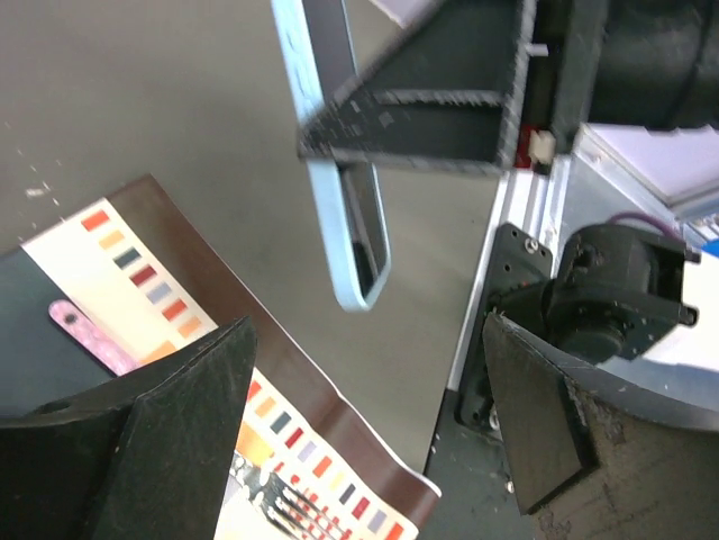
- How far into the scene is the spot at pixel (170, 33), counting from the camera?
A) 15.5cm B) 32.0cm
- B
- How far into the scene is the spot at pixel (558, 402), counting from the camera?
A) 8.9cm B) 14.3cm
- A
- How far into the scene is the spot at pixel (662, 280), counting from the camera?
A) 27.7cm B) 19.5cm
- A
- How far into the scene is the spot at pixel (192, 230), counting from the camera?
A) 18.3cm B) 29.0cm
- B
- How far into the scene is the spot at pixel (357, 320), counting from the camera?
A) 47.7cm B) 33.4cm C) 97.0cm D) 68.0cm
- B
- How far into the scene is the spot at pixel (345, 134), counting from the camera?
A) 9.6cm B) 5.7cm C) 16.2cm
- C
